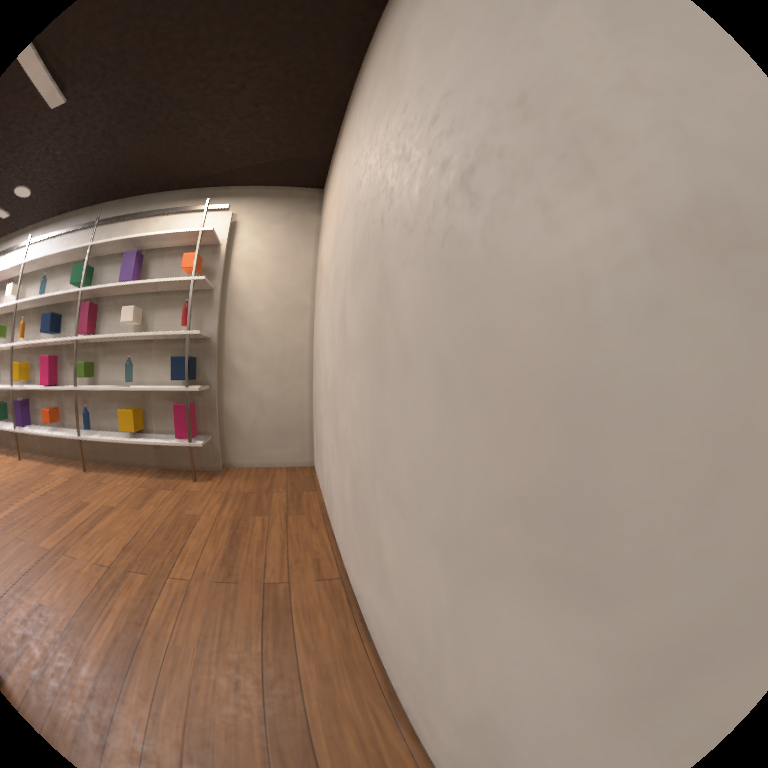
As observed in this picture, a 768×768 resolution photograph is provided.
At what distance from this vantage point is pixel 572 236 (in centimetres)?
19.9

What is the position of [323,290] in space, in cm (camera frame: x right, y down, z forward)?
(-46.6, -72.0, 217.4)

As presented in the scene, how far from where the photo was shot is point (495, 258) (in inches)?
12.05

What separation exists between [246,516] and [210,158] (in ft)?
10.905

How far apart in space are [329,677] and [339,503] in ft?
2.871

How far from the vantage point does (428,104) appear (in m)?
0.420

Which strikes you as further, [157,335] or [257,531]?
[157,335]

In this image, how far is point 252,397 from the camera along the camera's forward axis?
112.10 inches

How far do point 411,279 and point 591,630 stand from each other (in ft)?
1.934

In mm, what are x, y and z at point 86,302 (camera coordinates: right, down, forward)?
(-3049, -835, 1852)

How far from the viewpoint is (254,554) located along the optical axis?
1.368 metres

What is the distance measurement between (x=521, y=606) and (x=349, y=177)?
1.712 m

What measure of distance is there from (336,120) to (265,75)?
77.8 cm

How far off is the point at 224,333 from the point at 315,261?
1237 millimetres

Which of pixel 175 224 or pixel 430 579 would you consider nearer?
pixel 430 579

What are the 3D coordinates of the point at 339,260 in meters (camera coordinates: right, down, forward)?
(-0.231, -0.642, 1.438)

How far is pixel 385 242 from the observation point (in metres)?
0.700

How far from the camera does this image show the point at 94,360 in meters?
2.109

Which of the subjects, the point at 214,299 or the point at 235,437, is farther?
the point at 235,437

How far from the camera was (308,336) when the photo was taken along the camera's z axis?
2.999 metres

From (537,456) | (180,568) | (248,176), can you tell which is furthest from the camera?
(248,176)

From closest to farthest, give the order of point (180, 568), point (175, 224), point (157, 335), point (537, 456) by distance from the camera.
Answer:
point (537, 456)
point (180, 568)
point (157, 335)
point (175, 224)

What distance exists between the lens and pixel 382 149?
72.8 cm
